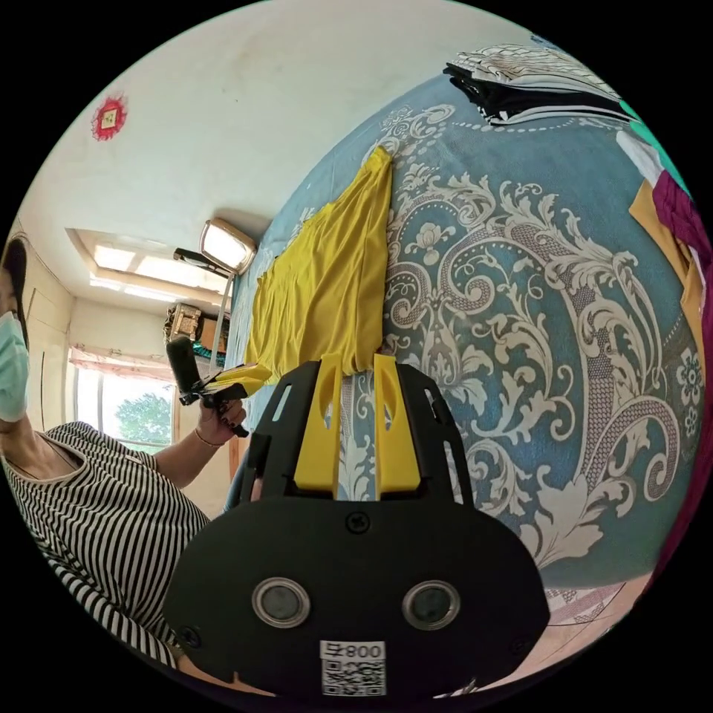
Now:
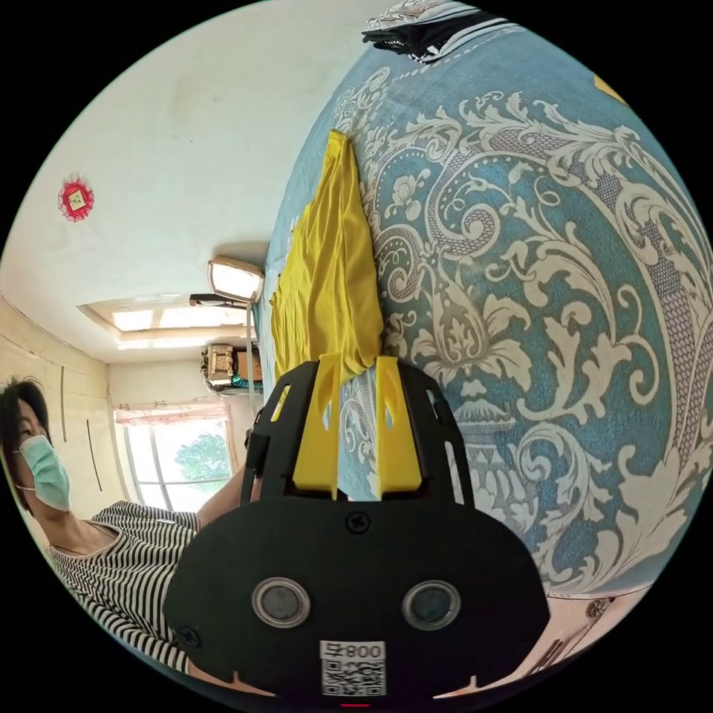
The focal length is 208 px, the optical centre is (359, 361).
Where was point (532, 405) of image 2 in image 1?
[481, 425]
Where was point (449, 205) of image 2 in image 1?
[462, 267]
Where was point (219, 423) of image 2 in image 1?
[167, 387]
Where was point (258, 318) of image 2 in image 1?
[237, 290]
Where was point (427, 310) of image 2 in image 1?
[420, 340]
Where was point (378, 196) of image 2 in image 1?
[403, 230]
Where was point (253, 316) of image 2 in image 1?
[233, 287]
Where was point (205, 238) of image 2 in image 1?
[211, 198]
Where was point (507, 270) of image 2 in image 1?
[488, 332]
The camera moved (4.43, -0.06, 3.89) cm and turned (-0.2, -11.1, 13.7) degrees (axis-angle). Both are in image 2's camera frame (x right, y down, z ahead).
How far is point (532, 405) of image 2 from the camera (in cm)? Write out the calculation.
In image 1: (481, 425)
Lens distortion: too large to triangulate
Estimated depth: about 9.7 cm
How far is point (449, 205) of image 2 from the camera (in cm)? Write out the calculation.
In image 1: (462, 267)
Lens distortion: too large to triangulate
Estimated depth: about 13.6 cm
